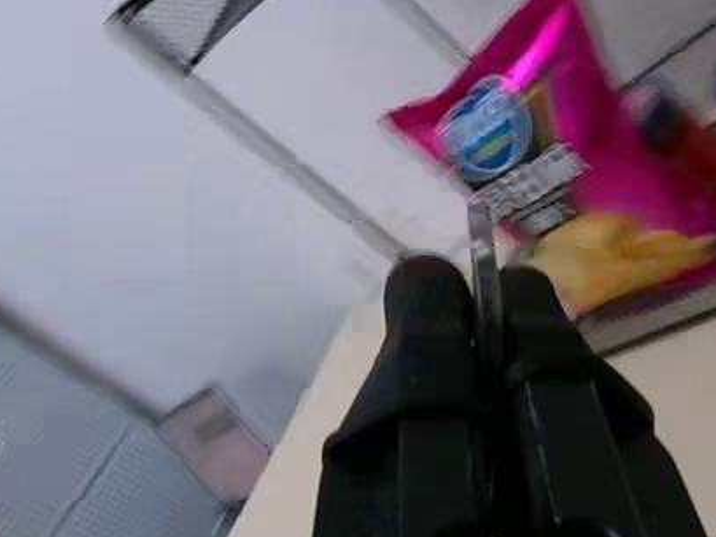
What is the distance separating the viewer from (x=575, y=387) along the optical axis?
68mm

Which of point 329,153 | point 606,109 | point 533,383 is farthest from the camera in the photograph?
point 329,153

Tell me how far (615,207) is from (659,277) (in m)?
0.057

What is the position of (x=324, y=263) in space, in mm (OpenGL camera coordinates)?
(-42, 7, -909)

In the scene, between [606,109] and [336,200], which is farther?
[336,200]

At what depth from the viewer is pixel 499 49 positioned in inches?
14.05

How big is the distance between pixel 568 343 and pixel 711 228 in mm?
317

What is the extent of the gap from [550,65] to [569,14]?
1.02 inches

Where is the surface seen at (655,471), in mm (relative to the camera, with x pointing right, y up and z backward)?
(29, -20, -64)

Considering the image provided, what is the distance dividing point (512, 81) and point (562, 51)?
30 mm

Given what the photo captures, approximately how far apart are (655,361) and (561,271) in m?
0.073

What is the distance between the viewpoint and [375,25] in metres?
0.614

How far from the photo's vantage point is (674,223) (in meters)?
0.344

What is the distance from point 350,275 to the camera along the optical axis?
35.58 inches

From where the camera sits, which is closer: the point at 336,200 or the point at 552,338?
the point at 552,338

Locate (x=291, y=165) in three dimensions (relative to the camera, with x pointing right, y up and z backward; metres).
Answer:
(-0.075, 0.119, -0.794)

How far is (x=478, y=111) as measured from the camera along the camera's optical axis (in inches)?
14.49

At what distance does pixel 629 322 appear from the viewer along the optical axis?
41.9 cm

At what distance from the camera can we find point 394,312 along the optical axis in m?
0.086

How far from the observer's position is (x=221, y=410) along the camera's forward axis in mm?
1087

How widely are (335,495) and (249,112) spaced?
736 mm

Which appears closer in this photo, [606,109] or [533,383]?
[533,383]

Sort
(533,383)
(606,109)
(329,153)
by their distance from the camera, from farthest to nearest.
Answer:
1. (329,153)
2. (606,109)
3. (533,383)
